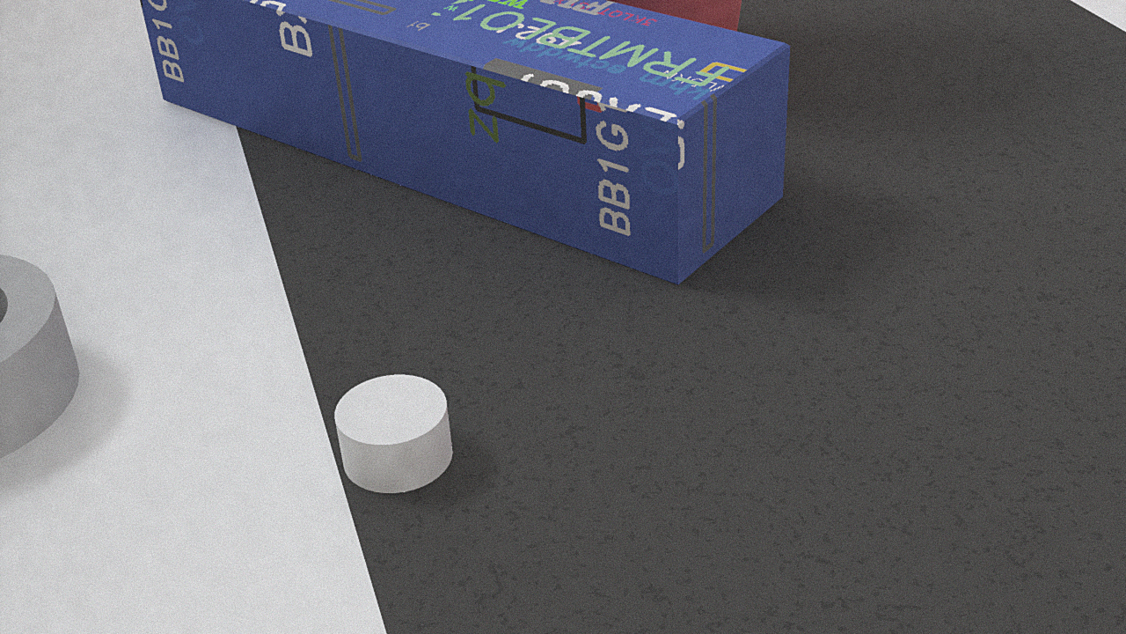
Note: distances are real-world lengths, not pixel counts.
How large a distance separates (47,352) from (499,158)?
0.105 metres

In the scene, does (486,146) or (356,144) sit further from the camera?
(356,144)

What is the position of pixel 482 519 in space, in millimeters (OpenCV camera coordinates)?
(-14, 35, 237)

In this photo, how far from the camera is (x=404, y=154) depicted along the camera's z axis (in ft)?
1.075

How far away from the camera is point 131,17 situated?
0.435m

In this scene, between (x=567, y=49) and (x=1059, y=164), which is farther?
(x=1059, y=164)

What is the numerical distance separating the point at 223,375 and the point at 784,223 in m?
0.129

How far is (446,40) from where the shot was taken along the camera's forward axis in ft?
1.012

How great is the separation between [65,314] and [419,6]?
0.108 m

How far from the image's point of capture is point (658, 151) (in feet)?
0.909

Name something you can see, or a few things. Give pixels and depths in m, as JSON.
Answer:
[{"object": "box", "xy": [507, 109], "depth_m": 0.298}]

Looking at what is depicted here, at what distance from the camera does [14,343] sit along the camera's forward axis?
0.254 metres

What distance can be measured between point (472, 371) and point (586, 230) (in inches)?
1.89

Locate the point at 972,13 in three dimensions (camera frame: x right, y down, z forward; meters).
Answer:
(0.121, -0.090, 0.405)

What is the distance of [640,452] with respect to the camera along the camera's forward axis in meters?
0.249

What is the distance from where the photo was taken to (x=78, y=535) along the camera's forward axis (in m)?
0.238

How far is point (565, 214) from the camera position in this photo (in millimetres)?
303

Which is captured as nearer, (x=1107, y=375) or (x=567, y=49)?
(x=1107, y=375)
